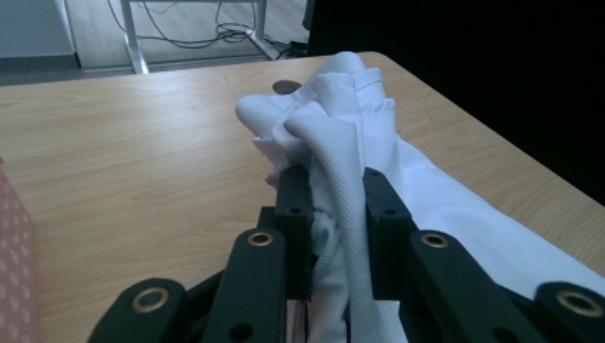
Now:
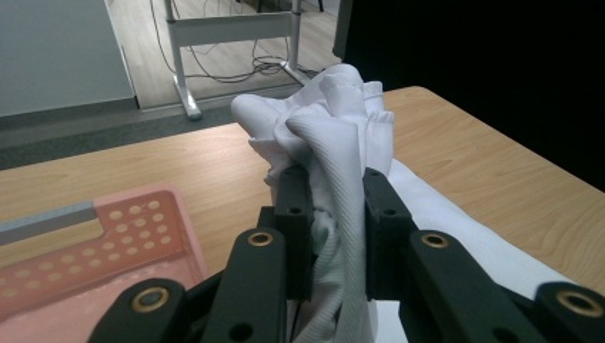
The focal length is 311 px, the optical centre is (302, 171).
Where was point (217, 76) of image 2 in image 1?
[175, 40]
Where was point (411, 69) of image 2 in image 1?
[378, 43]
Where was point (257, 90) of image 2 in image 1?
[219, 59]
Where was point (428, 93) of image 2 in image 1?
[385, 59]
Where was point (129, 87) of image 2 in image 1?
[67, 42]
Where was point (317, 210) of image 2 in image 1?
moved
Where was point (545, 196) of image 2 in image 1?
[496, 174]
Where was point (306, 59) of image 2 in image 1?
[274, 30]
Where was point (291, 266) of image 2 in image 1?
on the gripper
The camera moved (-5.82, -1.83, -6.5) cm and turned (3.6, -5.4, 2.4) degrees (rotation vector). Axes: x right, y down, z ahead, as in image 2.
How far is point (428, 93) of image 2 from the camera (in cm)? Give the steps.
In image 1: (385, 59)
Lens distortion: small
Without the rotation = (385, 59) rotated by (-3.6, 5.4, -2.4) degrees = (411, 74)
Parallax in y = 74 - 93 = -19 px
Pixels from centre = 74 - 171 = -97 px
Depth = (focal length * move down - pixels from centre * move ahead) / parallax = (311 * (-1.83) - (-97) * (-6.5)) / (-19) = (-569.13 - 630.5) / (-19) = -1199.63 / (-19) = 63.1 cm
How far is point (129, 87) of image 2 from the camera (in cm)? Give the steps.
In image 1: (67, 42)
Lens distortion: small
Without the rotation = (67, 42) rotated by (-3.6, 5.4, -2.4) degrees = (110, 80)
Parallax in x = 110 - 129 = -19 px
Pixels from centre = 110 - 302 = -192 px
Depth = (focal length * move right - pixels from centre * move ahead) / parallax = (311 * (-5.82) - (-192) * (-6.5)) / (-19) = (-1810.02 - 1248) / (-19) = -3058.02 / (-19) = 160.9 cm
